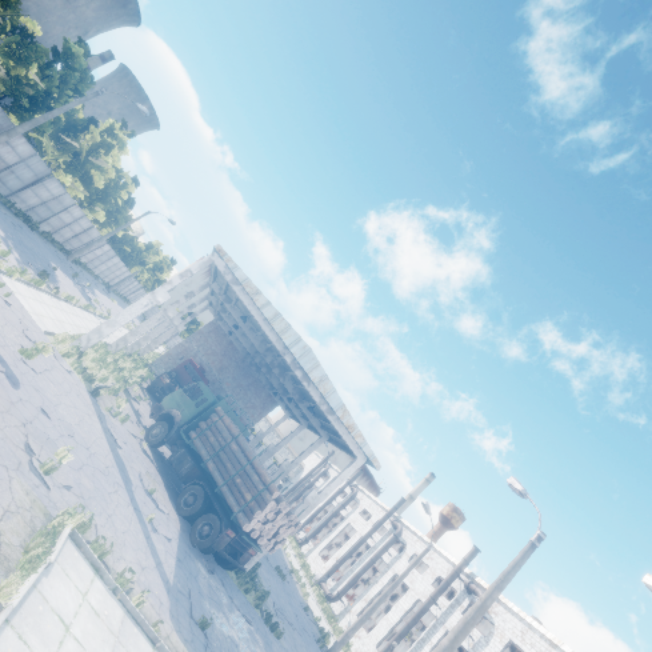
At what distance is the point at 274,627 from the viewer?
18.7 metres

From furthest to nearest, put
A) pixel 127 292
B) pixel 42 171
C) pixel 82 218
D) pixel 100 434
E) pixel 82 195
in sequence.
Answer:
pixel 127 292, pixel 82 195, pixel 82 218, pixel 42 171, pixel 100 434

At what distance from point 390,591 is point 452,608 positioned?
1082 cm

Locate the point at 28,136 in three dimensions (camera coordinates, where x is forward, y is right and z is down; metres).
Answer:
(30.53, -22.05, -14.10)

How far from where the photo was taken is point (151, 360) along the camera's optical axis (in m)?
44.0

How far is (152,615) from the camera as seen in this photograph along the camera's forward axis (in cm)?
1025

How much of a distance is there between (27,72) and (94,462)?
74.3 feet

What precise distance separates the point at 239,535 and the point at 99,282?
4691 cm

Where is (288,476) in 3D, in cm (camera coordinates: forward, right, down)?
(8054, -695, 2746)

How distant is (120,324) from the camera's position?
20.2 metres

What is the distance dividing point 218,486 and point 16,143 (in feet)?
77.3

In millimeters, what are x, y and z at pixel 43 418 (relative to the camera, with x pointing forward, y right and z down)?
(11790, -7756, 2479)

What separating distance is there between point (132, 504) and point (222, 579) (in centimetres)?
560

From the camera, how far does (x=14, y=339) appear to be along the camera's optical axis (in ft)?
44.8

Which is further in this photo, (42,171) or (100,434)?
(42,171)

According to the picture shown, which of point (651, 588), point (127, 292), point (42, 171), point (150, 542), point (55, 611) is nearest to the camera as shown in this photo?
point (55, 611)

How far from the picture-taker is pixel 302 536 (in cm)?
5985

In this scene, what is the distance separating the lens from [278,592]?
83.9ft

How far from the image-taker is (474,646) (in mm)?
31359

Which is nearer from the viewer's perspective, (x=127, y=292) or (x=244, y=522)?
(x=244, y=522)

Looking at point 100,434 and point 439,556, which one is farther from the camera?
point 439,556

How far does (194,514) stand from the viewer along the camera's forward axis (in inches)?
684

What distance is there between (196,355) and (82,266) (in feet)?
58.5
